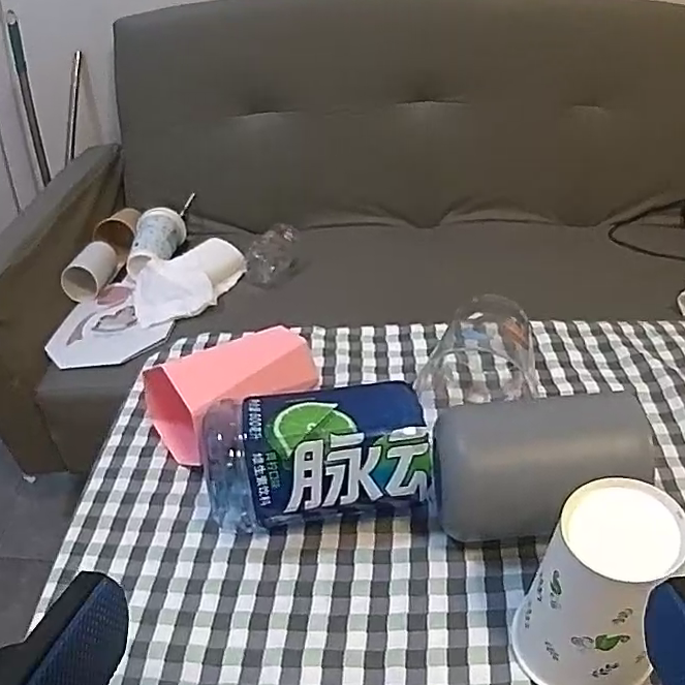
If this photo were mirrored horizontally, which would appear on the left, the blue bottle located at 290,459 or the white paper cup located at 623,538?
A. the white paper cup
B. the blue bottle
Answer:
A
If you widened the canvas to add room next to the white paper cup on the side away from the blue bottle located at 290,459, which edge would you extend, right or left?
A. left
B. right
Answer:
B
